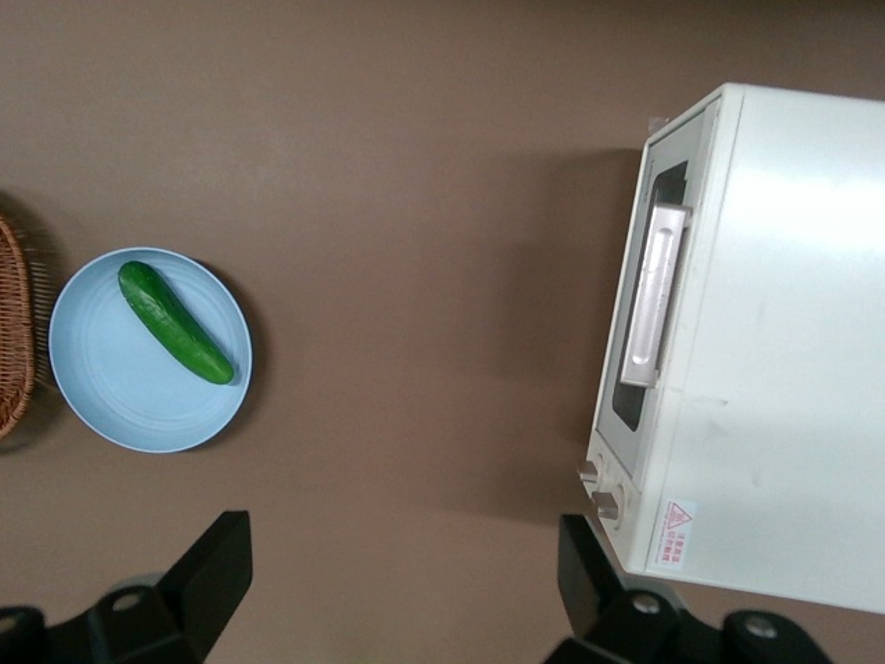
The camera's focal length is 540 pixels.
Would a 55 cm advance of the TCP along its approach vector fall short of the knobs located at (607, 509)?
no
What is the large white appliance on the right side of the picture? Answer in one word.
Oven
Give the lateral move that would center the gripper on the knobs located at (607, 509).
13.9 cm to the right
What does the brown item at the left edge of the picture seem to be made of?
It seems to be made of woven wicker.
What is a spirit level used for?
A spirit level is used to check whether a surface is perfectly horizontal or vertical.
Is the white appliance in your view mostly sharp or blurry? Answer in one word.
Sharp
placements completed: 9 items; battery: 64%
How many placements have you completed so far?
I have completed 9 placements.
